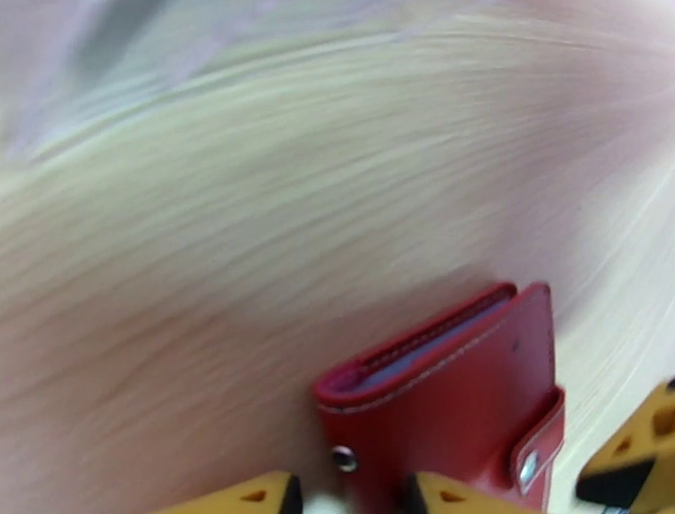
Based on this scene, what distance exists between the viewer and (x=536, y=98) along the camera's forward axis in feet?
0.434

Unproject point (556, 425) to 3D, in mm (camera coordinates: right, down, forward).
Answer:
(71, 54, 119)

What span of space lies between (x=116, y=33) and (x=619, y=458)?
0.488 feet

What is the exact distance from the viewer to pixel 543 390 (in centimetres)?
11.8

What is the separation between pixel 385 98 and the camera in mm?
99

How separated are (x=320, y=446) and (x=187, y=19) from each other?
3.89 inches

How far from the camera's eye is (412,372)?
0.089 m

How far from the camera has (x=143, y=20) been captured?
6.9 centimetres

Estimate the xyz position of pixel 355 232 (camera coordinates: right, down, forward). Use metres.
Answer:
(0.004, -0.005, 0.097)

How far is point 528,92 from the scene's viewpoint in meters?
0.129

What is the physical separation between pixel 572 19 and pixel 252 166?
166 mm

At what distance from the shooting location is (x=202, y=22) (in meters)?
0.075

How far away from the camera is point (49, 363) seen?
0.064 metres

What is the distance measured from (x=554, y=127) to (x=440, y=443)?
0.116 metres

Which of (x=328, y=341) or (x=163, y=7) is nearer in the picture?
(x=163, y=7)

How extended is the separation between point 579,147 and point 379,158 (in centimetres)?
10.3

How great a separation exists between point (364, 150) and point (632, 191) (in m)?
0.170

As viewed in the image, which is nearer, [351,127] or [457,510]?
[457,510]

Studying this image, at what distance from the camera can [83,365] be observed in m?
0.068

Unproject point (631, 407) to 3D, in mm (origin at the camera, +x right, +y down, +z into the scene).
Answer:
(185, 92, 211)

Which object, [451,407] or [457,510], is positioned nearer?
[457,510]
